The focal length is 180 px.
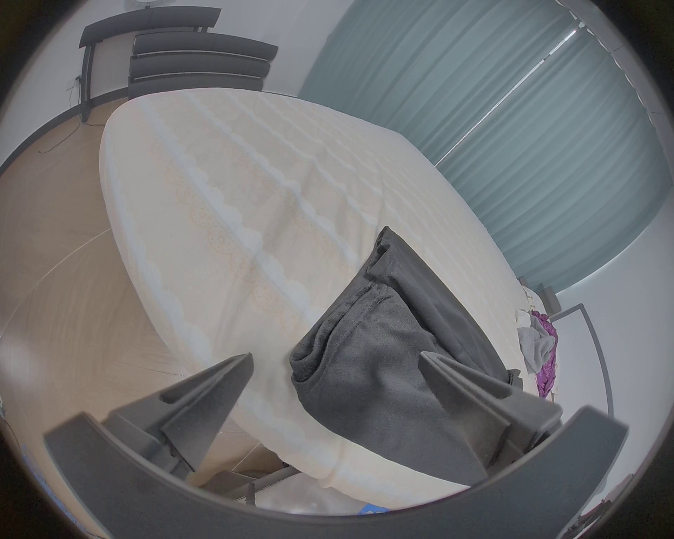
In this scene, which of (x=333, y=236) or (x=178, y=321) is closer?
(x=178, y=321)

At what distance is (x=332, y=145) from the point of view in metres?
0.317

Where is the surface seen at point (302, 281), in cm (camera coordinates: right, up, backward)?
(-2.7, -1.0, -14.6)

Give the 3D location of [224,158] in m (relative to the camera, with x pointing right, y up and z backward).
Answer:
(-0.122, 0.121, -0.162)

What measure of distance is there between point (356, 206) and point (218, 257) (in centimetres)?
18.5

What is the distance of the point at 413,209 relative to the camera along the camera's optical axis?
354 mm

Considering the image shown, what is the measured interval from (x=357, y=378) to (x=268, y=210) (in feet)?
0.526

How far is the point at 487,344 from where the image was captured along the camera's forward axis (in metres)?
0.249

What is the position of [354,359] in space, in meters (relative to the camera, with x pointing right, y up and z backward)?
(0.013, -0.066, -0.124)

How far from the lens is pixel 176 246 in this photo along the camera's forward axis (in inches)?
4.17

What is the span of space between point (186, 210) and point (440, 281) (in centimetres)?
31.1

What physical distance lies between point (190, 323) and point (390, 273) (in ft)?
0.569

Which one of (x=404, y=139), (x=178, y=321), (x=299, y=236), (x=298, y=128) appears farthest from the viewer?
(x=404, y=139)

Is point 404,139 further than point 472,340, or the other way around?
point 404,139

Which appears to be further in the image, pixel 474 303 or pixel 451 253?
pixel 451 253

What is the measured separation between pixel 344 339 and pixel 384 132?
1.066m

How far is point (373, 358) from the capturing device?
0.130m

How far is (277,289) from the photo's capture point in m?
0.132

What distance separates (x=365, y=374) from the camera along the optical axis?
0.402ft

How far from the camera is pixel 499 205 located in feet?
3.728

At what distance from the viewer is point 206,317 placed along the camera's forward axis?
3.94 inches

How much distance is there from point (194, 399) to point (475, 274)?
53.8 cm

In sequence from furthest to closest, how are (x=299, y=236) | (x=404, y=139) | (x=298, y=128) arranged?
(x=404, y=139)
(x=298, y=128)
(x=299, y=236)
